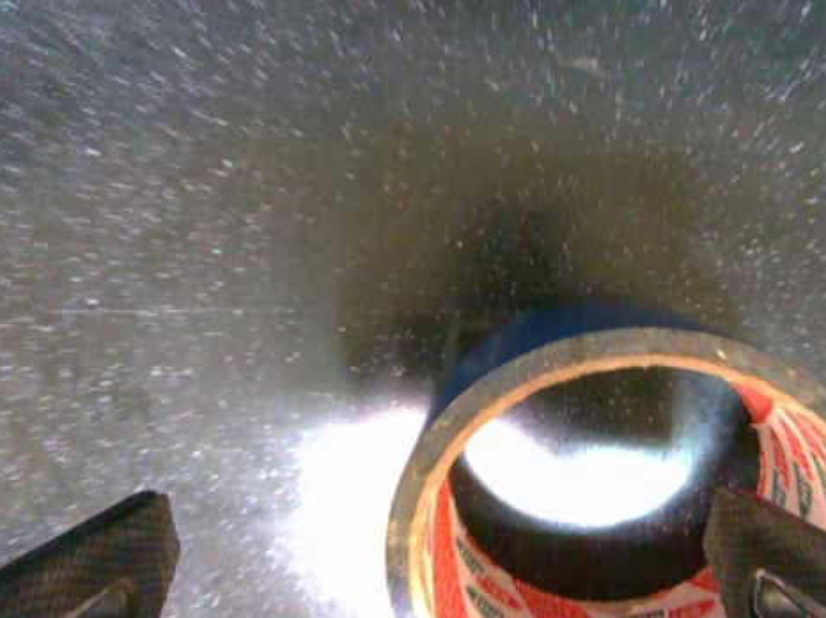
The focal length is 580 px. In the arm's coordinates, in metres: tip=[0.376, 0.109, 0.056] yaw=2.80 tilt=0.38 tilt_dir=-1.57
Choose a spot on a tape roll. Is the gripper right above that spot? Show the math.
Tape roll: at (587, 360)
Spot straight below the gripper: (443, 500)
Error right in the picture: about 0.022 m
Error up in the picture: about 0.026 m
Picture right, in the arm's axes = (cos(yaw), sin(yaw)) = (cos(2.80), sin(2.80)) = (-0.942, 0.335)
Picture up, in the arm's axes = (-sin(yaw), cos(yaw)) = (-0.335, -0.942)
Move = error right * picture right + error up * picture up = 0.022 * (-0.942, 0.335) + 0.026 * (-0.335, -0.942) = (-0.029, -0.017) m
Goal = tip + move = (0.376, 0.109) + (-0.029, -0.017) = (0.347, 0.092) m
Distance to move = sqrt((-0.029)^2 + (-0.017)^2) = 0.034 m
Lined up (within 0.02 m)? 0.034 >= 0.02, so no
